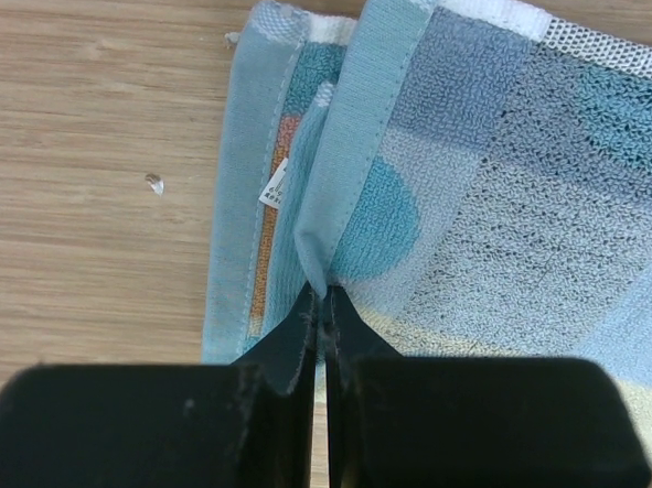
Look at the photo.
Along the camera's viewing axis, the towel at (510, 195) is 4.9 inches out.
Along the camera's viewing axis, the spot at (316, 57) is 4.5 inches out.
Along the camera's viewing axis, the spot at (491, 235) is 5.2 inches out.
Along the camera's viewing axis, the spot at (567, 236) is 5.1 inches out.
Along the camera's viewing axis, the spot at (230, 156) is 5.1 inches out.
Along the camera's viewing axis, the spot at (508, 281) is 5.4 inches out.
